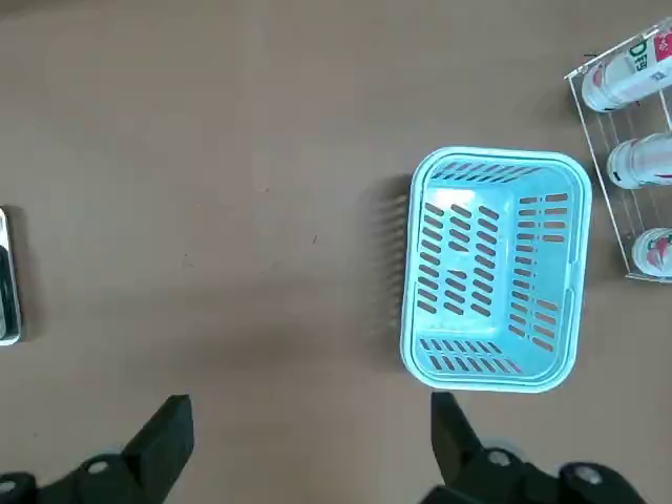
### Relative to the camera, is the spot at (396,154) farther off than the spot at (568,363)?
yes

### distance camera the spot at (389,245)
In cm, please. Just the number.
60.2

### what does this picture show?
an empty light blue plastic basket on a brownish surface, with a wire rack of white containers at the right, part of a shiny-edged object at the left, and two black gripper fingers at the bottom.

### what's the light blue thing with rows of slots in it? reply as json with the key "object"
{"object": "plastic basket"}

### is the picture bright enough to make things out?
yes, it's lit well enough to see the objects clearly, with some soft shadows on the surface.

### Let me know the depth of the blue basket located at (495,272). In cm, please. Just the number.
60.3

